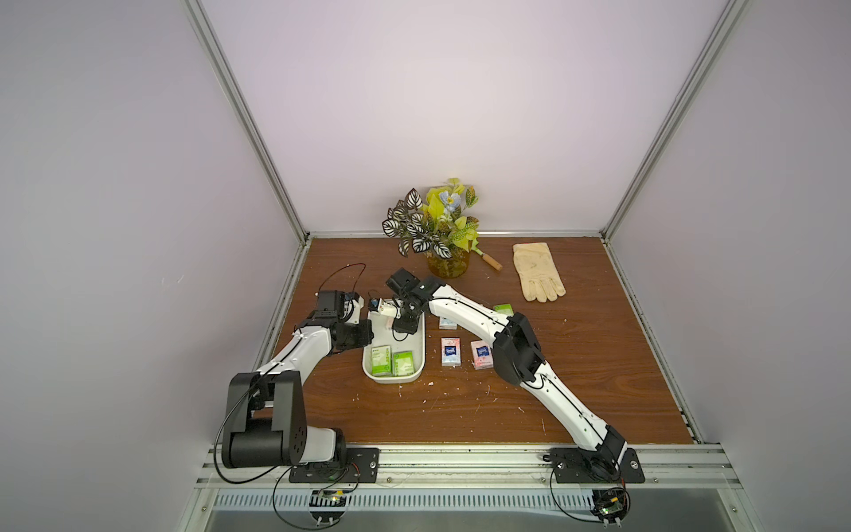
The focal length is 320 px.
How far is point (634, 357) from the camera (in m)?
0.93
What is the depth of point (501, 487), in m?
0.73
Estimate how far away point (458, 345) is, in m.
0.92
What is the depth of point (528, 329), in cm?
65.2
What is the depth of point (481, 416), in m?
0.82
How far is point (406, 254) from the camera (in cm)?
89.8
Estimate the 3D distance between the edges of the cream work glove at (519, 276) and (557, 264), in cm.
14.9
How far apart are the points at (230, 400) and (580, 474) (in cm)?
74.0
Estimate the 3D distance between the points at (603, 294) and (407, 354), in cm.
67.8
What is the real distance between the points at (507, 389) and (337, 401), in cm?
45.4
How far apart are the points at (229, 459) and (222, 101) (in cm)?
85.7
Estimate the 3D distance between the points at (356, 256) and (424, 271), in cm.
27.1
